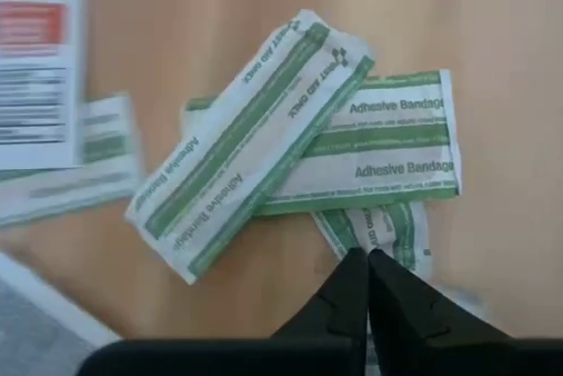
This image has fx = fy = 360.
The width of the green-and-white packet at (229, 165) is 3.3 centimetres.
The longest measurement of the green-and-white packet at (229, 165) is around 9.2 centimetres.
